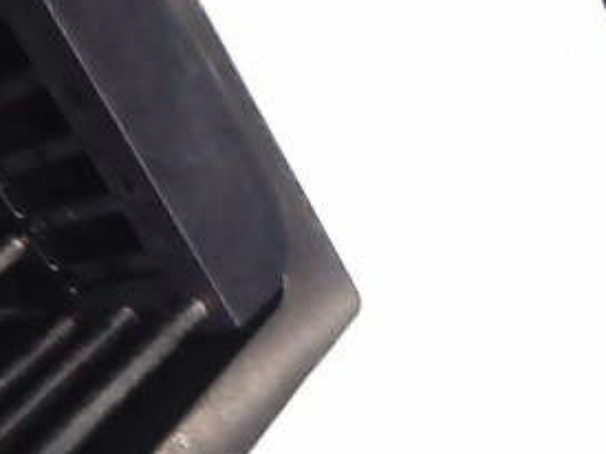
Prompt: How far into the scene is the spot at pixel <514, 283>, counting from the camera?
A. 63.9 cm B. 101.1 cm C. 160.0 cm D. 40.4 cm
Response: D

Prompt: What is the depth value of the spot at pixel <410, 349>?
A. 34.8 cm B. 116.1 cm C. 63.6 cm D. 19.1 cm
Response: A

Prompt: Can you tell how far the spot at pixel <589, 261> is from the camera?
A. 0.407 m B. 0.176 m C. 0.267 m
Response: A

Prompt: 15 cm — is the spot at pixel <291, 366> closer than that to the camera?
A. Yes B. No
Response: B

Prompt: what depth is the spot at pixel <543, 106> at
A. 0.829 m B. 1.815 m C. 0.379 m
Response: C

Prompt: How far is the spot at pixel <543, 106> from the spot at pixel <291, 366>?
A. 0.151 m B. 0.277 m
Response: A

